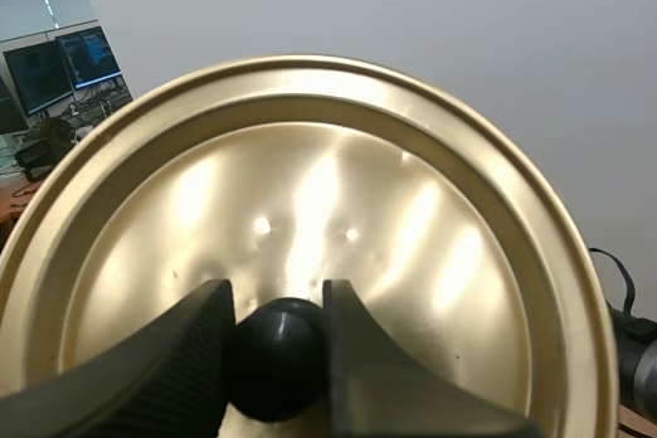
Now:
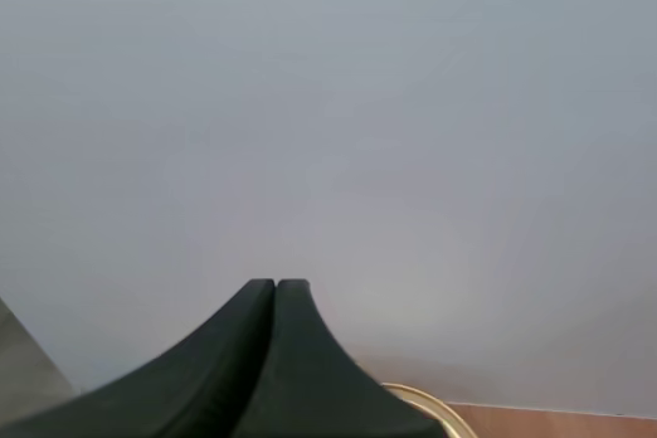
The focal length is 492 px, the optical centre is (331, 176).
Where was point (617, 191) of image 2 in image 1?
[622, 212]
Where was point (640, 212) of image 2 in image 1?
[640, 224]
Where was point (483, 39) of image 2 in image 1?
[528, 128]
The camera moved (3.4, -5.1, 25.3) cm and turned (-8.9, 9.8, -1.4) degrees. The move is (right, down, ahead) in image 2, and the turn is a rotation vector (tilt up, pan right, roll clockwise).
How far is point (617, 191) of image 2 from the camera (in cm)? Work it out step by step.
Match in image 1: (622, 212)
Lens distortion: small
Without the rotation = (622, 212) rotated by (8.9, -9.8, 1.4) degrees = (518, 141)
Shift in x = 518 − 617 = -99 px
Pixels from centre = 518 − 331 = 187 px
Depth = (focal length × move right − pixels from centre × move ahead) / shift = (492 × 3.4 − 187 × 25.3) / (-99) = (1672.8 − 4731.1) / (-99) = -3058.3 / (-99) = 30.9 cm
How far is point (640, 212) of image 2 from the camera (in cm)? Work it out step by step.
Match in image 1: (640, 224)
Lens distortion: small
Without the rotation = (640, 224) rotated by (8.9, -9.8, 1.4) degrees = (532, 152)
Shift in x = 532 − 640 = -108 px
Pixels from centre = 532 − 331 = 201 px
Depth = (focal length × move right − pixels from centre × move ahead) / shift = (492 × 3.4 − 201 × 25.3) / (-108) = (1672.8 − 5085.3) / (-108) = -3412.5 / (-108) = 31.6 cm
